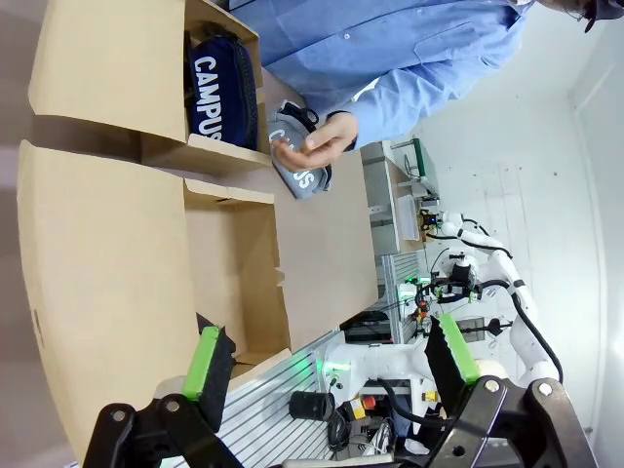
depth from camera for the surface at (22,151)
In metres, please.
It's about 0.161 metres away.
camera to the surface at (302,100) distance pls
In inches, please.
I'd estimate 33.8 inches.
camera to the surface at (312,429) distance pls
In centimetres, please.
The depth is 96.4 centimetres.
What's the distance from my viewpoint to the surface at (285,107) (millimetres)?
630 millimetres, roughly.
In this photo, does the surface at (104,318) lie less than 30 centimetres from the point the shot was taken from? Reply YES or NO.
YES
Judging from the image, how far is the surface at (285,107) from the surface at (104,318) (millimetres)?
It comes to 517 millimetres.
